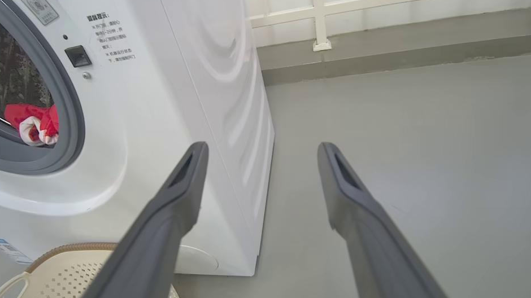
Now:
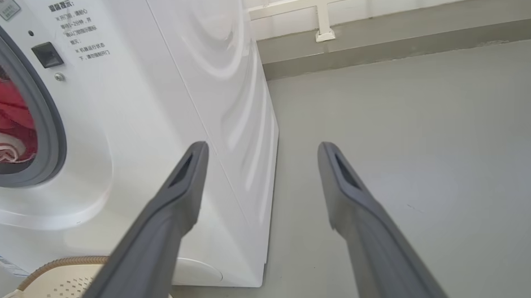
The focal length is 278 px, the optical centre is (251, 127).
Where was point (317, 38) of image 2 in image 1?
[314, 47]
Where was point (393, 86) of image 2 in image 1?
[384, 96]
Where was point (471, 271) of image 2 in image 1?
[447, 266]
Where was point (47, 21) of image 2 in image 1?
[83, 28]
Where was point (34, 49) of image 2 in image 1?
[66, 50]
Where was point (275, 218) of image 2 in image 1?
[268, 215]
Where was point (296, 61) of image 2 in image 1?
[293, 69]
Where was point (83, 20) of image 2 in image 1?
[116, 29]
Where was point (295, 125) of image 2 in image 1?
[291, 129]
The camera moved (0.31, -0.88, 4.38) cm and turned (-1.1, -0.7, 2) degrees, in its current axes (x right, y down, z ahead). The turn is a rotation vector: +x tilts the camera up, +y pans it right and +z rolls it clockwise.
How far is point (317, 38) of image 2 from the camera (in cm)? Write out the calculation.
Same point in image 1: (314, 47)
Lens distortion: small
Corrected for the turn = (314, 47) rotated by (1.1, 0.7, -2) degrees = (315, 39)
Parallax in x = 315 - 317 = -2 px, too small to triangulate
Depth by eye ≈ 112.8 cm
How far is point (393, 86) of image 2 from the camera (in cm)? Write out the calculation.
Same point in image 1: (384, 96)
Lens distortion: small
Corrected for the turn = (384, 96) rotated by (1.1, 0.7, -2) degrees = (387, 86)
Parallax in x = 387 - 393 = -6 px, too small to triangulate
Depth by eye ≈ 89.3 cm
